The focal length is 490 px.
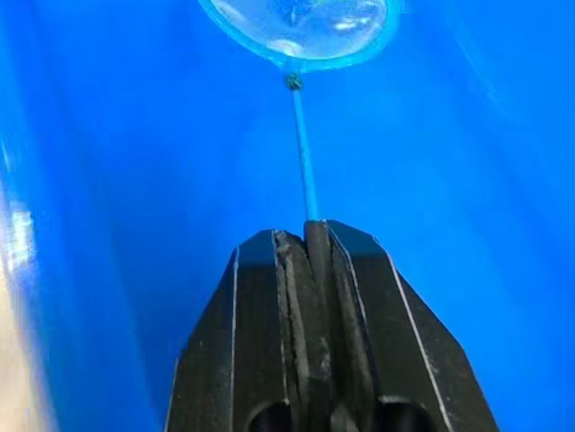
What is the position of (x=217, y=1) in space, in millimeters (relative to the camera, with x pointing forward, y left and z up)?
(158, 24, 72)

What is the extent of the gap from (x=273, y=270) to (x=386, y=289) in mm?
17

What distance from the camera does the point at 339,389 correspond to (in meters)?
0.07

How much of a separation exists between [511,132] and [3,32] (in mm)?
183

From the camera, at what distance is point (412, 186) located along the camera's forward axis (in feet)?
0.62

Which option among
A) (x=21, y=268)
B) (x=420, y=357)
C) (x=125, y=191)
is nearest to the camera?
(x=420, y=357)

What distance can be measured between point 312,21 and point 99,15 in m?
0.08

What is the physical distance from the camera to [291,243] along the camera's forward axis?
84 millimetres

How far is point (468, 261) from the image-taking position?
0.18m

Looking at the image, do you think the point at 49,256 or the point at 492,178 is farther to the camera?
the point at 492,178

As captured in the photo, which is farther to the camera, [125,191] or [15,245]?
[125,191]

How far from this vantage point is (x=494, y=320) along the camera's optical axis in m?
0.18

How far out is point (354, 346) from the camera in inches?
2.55

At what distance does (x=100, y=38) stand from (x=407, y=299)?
0.16m

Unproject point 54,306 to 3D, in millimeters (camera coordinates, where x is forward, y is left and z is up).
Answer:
(100, 49, -19)

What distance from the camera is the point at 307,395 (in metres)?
0.06

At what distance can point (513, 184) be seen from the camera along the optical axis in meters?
0.20

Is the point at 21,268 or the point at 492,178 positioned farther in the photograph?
the point at 492,178

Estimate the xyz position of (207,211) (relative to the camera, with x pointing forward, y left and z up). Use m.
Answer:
(0.162, 0.027, 0.002)

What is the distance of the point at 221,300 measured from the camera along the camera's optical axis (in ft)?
0.23

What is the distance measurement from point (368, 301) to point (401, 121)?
0.14 metres

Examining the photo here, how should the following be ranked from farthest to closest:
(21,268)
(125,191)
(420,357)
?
(125,191)
(21,268)
(420,357)

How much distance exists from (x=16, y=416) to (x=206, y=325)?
11.0cm
